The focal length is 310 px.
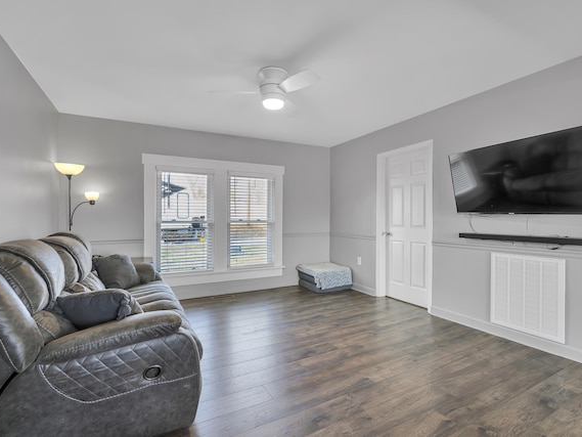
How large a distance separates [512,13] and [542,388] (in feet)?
8.31

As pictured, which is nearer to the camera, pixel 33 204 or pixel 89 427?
pixel 89 427

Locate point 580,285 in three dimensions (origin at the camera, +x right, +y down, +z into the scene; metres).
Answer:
(2.38, 0.55, 2.48)

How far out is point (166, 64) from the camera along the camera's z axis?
2.61 metres

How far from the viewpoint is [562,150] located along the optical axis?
244cm

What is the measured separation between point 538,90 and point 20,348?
4065mm

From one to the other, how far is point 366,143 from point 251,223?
2.21m

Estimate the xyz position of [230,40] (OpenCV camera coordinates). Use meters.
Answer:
(-0.44, -1.29, 2.24)

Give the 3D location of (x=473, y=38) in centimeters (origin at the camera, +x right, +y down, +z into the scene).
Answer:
(132, -130, 220)

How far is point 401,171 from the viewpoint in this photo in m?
4.34

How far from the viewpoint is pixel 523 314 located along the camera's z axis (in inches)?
111

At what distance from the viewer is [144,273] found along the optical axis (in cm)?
336

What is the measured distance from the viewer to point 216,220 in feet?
15.2

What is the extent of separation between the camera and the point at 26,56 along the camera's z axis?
2503 millimetres

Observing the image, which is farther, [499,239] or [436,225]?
[436,225]

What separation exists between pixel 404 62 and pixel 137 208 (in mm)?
3651

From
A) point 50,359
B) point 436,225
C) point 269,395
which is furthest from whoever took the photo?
point 436,225

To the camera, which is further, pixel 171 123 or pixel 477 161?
pixel 171 123

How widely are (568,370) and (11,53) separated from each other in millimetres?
4964

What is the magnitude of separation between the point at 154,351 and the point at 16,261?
86 centimetres

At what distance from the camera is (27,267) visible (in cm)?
165

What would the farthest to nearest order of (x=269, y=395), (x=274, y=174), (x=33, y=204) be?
(x=274, y=174)
(x=33, y=204)
(x=269, y=395)

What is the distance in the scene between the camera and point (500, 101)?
3.02 m
